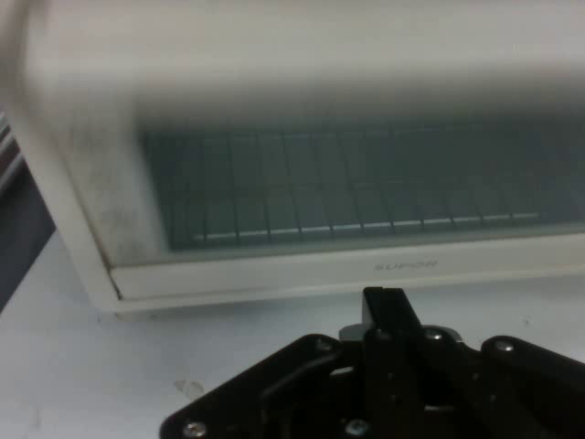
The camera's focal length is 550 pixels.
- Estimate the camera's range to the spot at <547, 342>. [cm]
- 39.3 cm from the camera.
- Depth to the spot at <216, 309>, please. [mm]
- 410 mm, roughly.
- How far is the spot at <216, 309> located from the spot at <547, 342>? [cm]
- My estimate is 23.7 cm.
